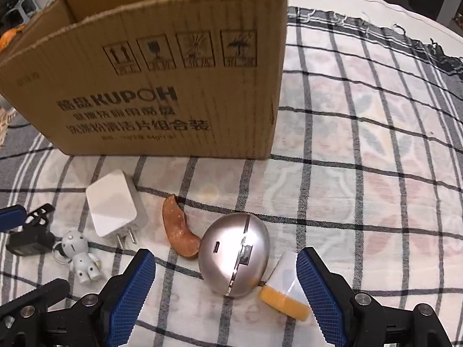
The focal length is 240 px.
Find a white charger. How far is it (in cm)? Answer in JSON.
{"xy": [115, 209], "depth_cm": 18.8}
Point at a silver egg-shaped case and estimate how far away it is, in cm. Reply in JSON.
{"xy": [236, 255], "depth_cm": 15.9}
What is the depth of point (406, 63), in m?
0.252
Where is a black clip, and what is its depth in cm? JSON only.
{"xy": [30, 238], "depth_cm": 18.0}
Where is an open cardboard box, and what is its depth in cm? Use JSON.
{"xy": [159, 94], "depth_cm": 13.5}
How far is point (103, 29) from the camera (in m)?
0.086
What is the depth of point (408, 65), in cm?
25.0
